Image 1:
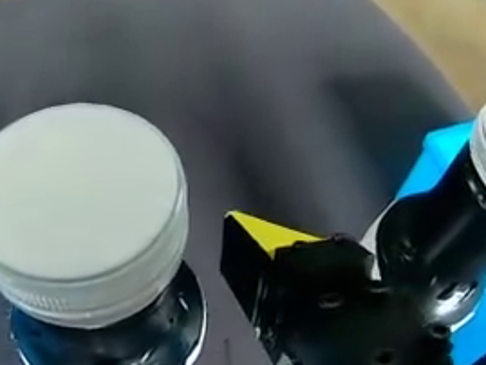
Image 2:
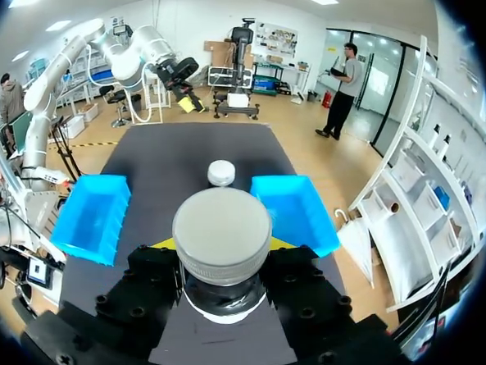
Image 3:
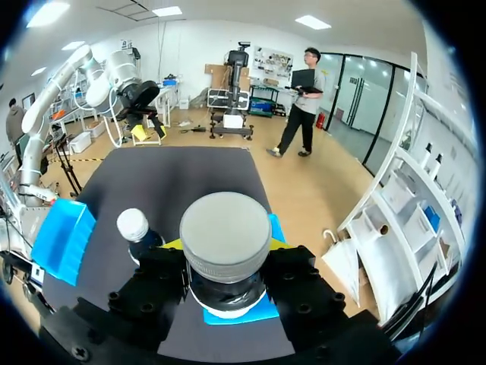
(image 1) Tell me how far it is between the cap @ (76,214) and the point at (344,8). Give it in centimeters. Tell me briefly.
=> Roughly 57.8 cm.
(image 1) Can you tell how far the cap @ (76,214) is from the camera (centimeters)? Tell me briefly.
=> 6.3 cm or so.
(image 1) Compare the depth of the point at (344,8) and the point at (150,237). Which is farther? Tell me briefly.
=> The point at (344,8).
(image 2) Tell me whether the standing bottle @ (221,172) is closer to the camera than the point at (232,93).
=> yes
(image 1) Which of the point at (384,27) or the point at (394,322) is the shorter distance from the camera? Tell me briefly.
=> The point at (394,322), by the look of it.
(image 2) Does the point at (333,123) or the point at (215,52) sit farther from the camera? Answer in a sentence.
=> The point at (215,52) is the farther one.
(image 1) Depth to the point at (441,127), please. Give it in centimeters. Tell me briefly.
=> 39.0 cm.
